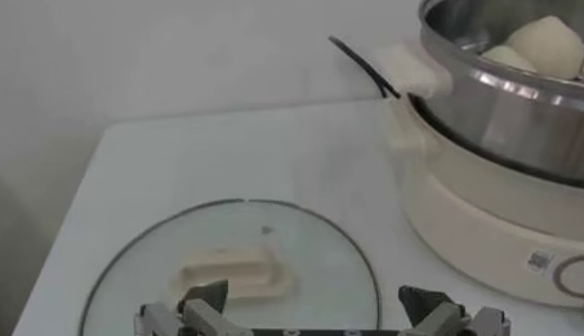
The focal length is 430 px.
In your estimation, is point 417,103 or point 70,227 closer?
point 417,103

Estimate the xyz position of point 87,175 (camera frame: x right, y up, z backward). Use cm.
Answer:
(-27.5, -1.1, -56.7)

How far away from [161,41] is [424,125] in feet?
1.327

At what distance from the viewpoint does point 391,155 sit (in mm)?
589

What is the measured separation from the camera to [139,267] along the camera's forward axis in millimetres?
436

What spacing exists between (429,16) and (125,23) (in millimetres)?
406

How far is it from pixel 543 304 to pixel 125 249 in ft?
1.397

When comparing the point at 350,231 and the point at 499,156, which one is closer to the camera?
the point at 499,156

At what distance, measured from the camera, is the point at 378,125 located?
649 mm

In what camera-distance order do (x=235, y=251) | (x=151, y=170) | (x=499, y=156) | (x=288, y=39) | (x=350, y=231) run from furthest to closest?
(x=288, y=39)
(x=151, y=170)
(x=350, y=231)
(x=235, y=251)
(x=499, y=156)

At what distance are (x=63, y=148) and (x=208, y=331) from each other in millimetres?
629

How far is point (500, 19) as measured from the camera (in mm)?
467

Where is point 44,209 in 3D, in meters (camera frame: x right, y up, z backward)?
(-0.438, -0.073, -0.743)

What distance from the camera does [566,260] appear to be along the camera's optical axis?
1.141 feet

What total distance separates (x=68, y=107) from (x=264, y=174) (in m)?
0.330

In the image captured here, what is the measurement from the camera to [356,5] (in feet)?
2.014

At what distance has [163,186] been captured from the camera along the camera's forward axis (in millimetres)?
543

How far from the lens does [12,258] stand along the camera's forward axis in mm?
798

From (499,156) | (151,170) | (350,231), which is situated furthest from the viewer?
(151,170)

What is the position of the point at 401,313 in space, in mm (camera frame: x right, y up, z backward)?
(103, -137, -392)

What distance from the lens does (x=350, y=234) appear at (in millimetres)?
470

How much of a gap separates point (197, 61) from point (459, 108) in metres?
0.412

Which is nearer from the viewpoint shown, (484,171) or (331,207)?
(484,171)
